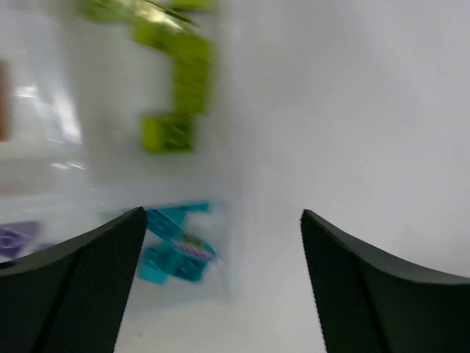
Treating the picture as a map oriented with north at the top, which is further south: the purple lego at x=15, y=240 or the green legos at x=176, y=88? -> The purple lego.
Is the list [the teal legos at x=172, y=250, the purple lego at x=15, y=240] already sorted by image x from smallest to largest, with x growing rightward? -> No.
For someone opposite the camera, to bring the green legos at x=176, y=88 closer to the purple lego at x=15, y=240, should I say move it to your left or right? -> Right.
